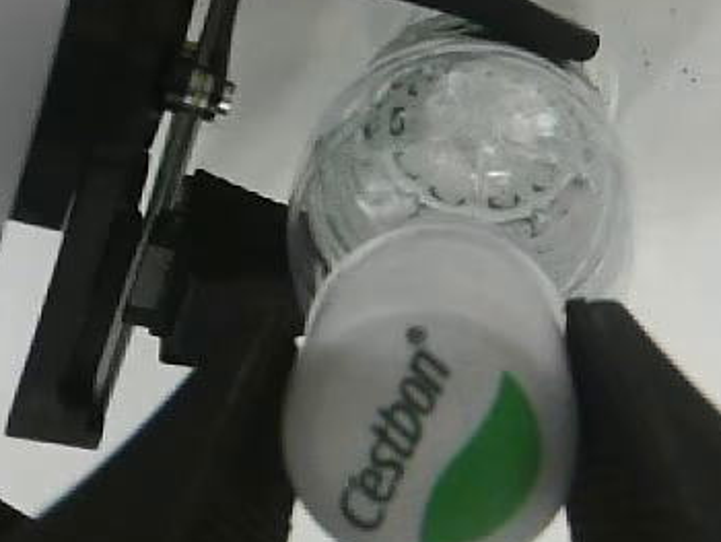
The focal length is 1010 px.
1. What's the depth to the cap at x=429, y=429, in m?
0.098
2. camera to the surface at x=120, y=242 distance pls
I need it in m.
0.189
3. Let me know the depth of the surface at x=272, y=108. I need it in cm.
27.3
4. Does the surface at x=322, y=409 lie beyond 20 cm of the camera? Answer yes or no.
No
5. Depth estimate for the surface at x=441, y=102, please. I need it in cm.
17.0
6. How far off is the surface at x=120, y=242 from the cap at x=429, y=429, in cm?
10.5
